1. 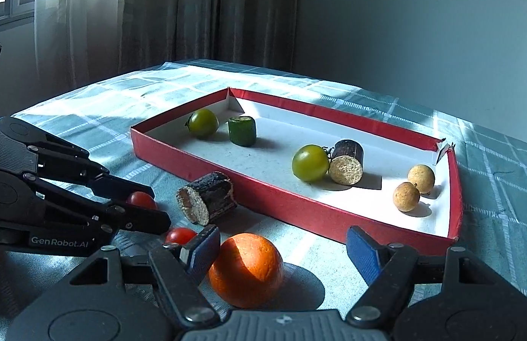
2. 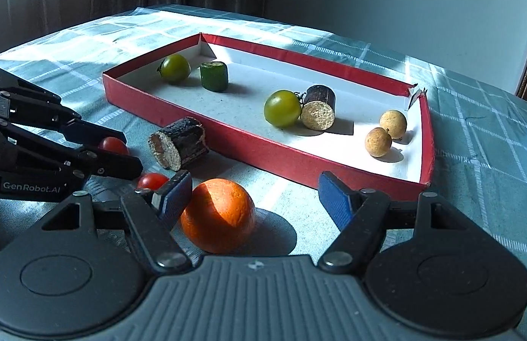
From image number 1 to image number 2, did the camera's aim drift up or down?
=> Down
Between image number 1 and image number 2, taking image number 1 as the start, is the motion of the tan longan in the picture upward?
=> Yes
